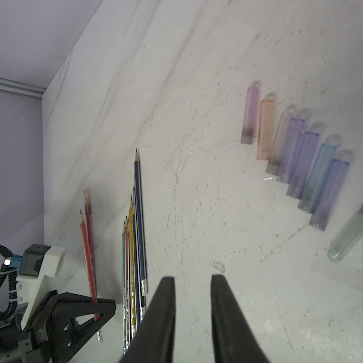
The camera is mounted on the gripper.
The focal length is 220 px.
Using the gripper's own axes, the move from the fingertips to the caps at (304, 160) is 8.4 cm right, 1.5 cm up and 8.6 cm forward.
